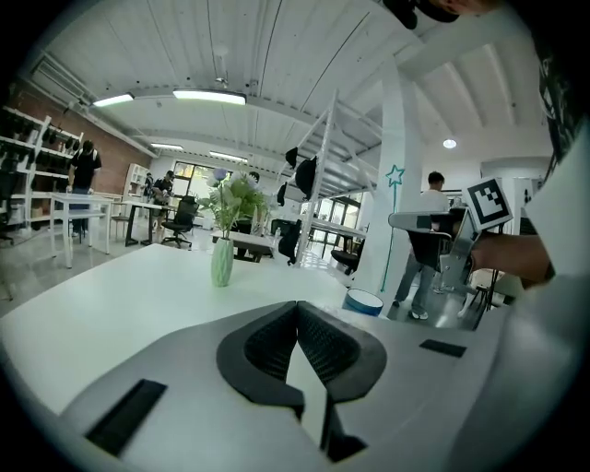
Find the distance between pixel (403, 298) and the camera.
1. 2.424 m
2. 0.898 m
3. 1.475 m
3
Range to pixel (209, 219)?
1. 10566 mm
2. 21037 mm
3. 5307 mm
3
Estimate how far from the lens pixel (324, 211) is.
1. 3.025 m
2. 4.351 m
2
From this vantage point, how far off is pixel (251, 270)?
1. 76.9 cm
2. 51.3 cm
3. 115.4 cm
2
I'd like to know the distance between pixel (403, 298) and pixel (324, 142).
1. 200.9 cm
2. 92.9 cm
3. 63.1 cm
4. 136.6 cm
1
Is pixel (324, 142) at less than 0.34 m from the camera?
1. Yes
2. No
2
